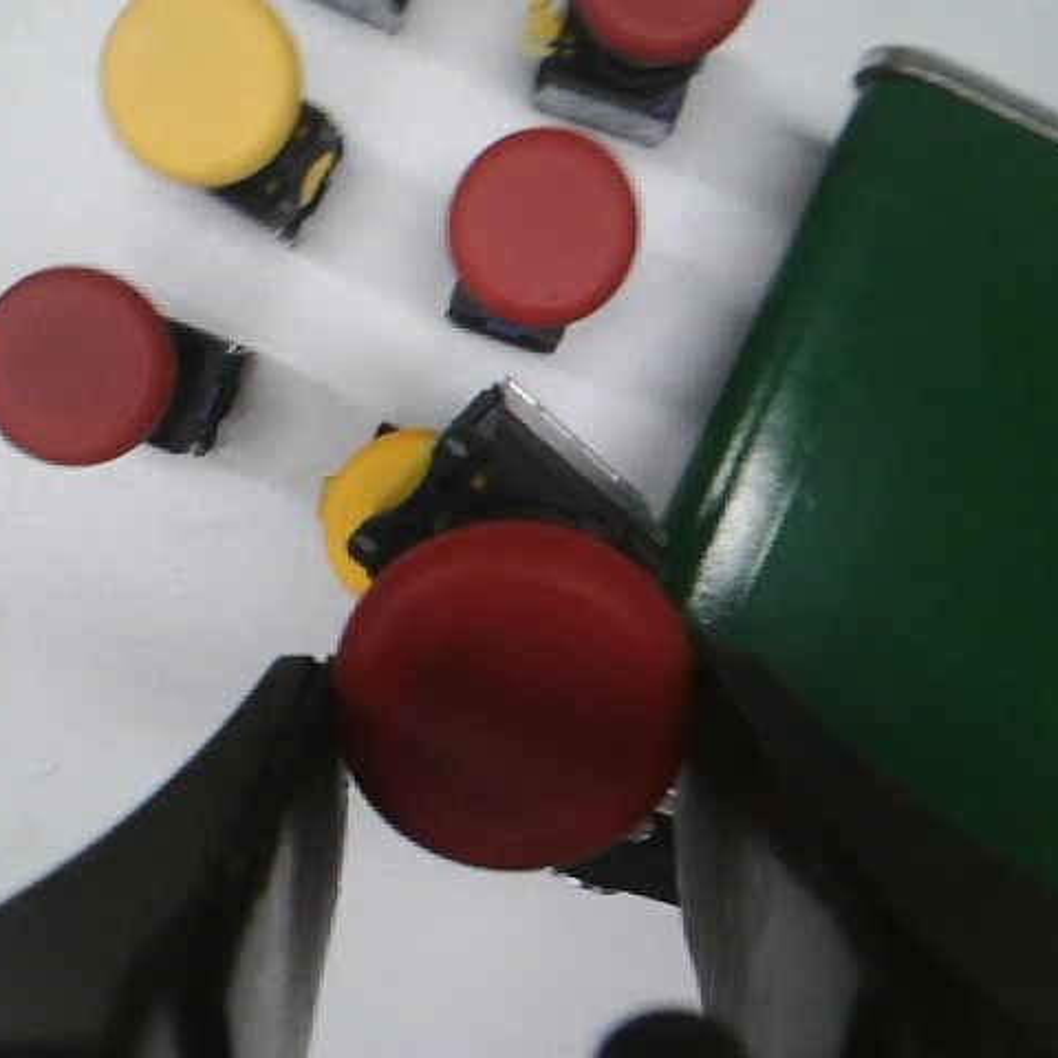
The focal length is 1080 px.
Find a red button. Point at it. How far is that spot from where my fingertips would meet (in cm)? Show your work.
Where the fingertips would meet: at (502, 793), depth ≈ 11.6 cm
Red button: at (512, 671), depth ≈ 10.8 cm
Ahead = object depth - fingertip depth = 10.8 - 11.6 = -0.8 cm
Right of the fingertips ≈ 0.1 cm
Down from the fingertips ≈ -1.4 cm
Distance = √(ahead² + right² + down²) = √((-0.8)² + 0.1² + (-1.4)²) = 1.6 cm
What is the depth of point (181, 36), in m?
0.207
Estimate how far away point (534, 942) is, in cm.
30.3
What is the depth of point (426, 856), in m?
0.300
